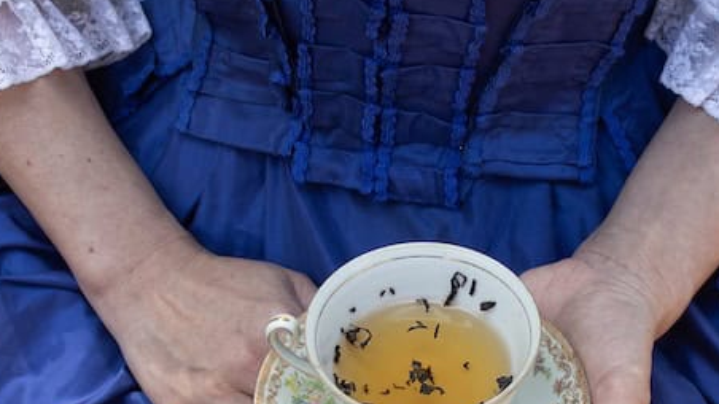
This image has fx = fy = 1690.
depth at the teacup near <431, 290> ... 734 mm.
